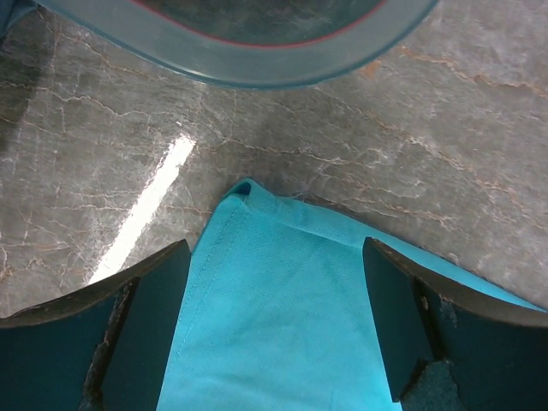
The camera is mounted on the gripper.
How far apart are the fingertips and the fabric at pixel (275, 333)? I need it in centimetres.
9 centimetres
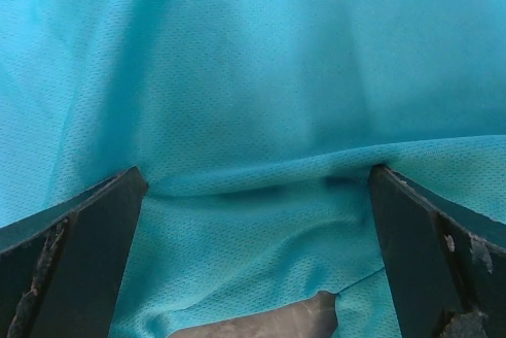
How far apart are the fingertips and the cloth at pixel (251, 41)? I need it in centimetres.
5 centimetres
